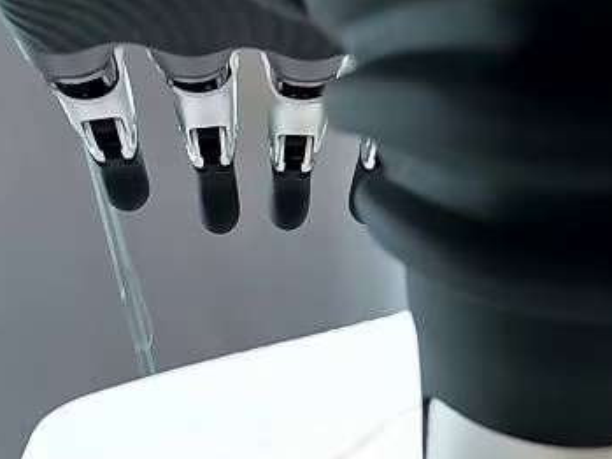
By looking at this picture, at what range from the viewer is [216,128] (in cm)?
16.8

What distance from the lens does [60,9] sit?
0.306ft

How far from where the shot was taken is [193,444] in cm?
66.8

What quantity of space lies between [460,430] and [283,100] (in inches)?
4.13

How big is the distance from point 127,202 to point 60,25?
0.092m

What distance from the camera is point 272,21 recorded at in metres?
0.095

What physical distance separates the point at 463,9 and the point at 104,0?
59mm

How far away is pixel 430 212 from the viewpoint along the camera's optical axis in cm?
6.9

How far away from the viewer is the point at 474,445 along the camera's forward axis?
0.075 metres

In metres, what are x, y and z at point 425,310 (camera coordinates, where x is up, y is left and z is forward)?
(-0.011, -0.017, 0.076)

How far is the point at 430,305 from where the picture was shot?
0.243 feet

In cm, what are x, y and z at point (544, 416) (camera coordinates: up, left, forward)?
(-2.4, -3.1, 7.0)

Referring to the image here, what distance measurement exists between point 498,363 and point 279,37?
0.064 meters

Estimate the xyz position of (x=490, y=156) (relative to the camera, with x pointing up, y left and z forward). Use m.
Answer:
(0.007, -0.019, 0.059)

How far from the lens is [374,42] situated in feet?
0.215

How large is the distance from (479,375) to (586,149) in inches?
1.25

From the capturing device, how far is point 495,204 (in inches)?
2.55
